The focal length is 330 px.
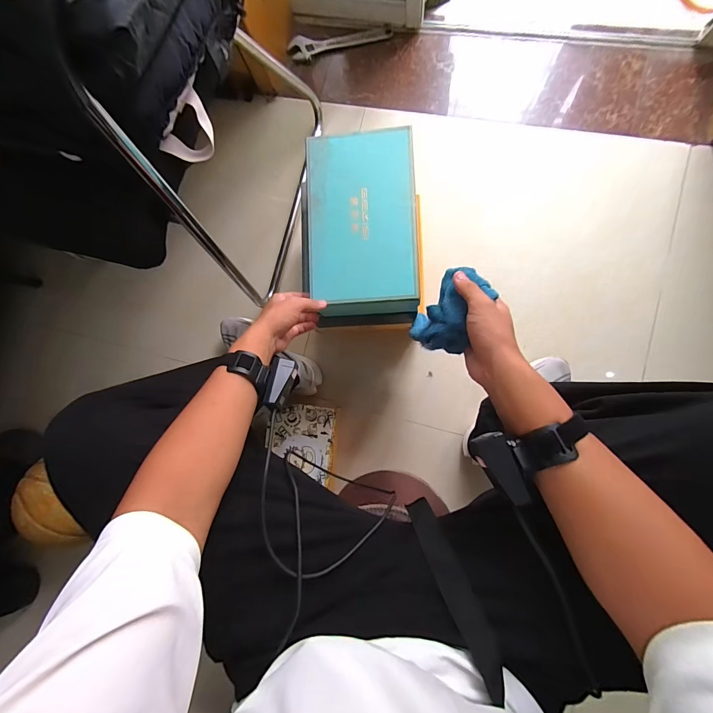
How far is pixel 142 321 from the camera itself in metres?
1.04

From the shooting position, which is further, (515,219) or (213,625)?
(515,219)

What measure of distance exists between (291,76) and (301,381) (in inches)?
27.85

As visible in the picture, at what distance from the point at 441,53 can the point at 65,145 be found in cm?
95.0

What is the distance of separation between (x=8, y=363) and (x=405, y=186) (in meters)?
1.31

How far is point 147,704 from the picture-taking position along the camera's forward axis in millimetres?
222

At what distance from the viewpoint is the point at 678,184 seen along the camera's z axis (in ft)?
2.63

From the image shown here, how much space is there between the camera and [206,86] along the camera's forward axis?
3.070 feet

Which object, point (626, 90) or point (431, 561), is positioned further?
point (626, 90)

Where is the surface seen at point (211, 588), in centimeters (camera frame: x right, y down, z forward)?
(-17.5, 28.2, 40.4)

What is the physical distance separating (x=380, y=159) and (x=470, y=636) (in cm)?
65.4

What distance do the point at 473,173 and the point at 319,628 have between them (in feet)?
3.25

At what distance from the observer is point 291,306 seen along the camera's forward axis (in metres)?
0.50

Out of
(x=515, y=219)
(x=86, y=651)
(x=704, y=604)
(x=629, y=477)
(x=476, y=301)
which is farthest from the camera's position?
(x=515, y=219)

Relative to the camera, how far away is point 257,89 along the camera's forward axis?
3.135 ft

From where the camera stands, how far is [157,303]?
3.466ft

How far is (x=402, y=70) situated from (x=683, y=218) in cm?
81.2

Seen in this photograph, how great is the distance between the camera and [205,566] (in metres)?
0.41

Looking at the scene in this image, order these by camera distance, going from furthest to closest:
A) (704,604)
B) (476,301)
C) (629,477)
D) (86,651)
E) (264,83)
(264,83), (476,301), (629,477), (704,604), (86,651)

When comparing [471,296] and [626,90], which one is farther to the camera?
[626,90]

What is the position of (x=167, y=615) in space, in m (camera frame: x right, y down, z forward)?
(-0.144, 0.197, 0.253)

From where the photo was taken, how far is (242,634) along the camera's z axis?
0.40m

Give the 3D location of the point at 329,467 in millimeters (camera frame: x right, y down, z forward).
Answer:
(-61, 249, 745)
